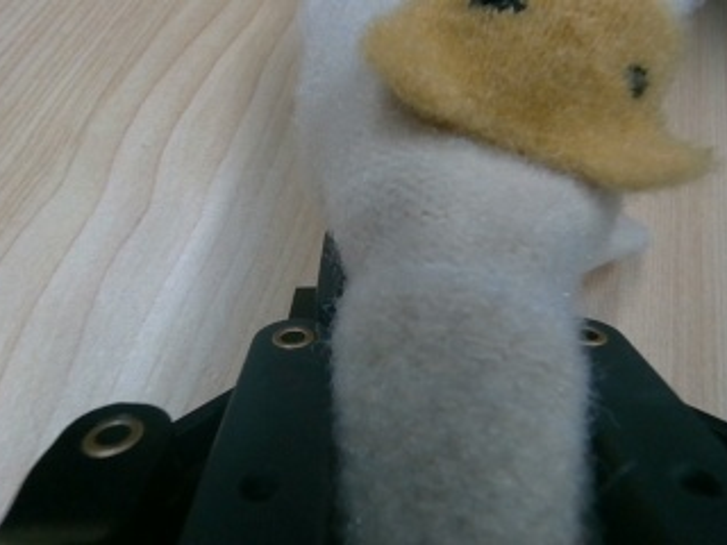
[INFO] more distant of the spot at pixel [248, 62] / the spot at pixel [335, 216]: the spot at pixel [248, 62]
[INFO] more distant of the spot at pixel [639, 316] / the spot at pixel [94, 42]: the spot at pixel [94, 42]
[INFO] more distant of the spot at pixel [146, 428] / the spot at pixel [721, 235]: the spot at pixel [721, 235]
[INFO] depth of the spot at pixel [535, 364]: 6.4 cm
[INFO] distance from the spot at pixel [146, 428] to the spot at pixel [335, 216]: 4.0 cm
